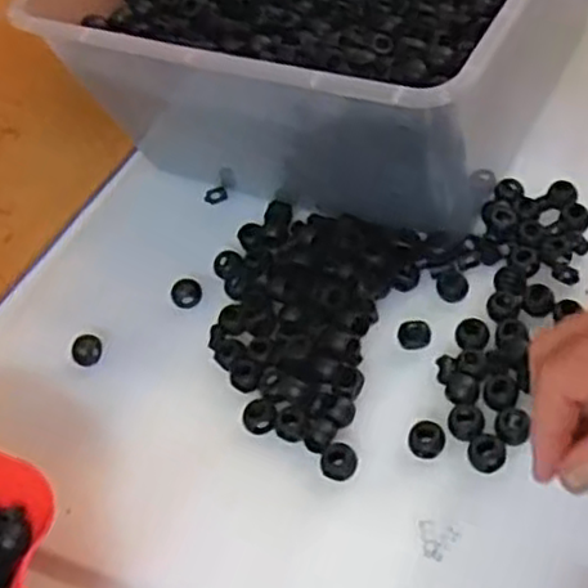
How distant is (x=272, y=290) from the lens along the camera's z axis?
1.600ft

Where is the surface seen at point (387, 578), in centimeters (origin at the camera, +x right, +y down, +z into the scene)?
(4.2, 12.4, 38.2)

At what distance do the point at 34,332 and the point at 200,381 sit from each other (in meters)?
0.117

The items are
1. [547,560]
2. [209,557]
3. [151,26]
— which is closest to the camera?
[547,560]

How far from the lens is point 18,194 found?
56.5 centimetres

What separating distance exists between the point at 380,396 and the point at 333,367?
2.9cm

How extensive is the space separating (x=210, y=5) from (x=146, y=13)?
42 mm

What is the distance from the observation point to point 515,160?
511 millimetres

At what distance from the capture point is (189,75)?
44.2 cm

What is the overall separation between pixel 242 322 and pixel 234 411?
52 millimetres

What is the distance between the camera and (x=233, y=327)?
1.589 feet

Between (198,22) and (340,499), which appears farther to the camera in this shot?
(198,22)

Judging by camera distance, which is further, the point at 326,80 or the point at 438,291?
the point at 438,291

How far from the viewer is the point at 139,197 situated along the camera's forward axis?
58.4 centimetres

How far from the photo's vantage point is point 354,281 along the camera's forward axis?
1.517 feet

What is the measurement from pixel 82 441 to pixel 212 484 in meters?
0.079

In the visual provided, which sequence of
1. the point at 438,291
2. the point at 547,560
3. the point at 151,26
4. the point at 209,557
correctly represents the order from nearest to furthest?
the point at 547,560
the point at 209,557
the point at 438,291
the point at 151,26

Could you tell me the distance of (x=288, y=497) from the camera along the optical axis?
0.419 metres

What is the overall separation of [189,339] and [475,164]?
0.201 m

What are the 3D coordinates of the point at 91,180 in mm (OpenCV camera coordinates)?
(-144, -82, 613)

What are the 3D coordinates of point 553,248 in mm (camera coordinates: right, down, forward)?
(145, -25, 456)

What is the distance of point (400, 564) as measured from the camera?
38.4 cm

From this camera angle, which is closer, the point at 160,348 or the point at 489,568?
the point at 489,568
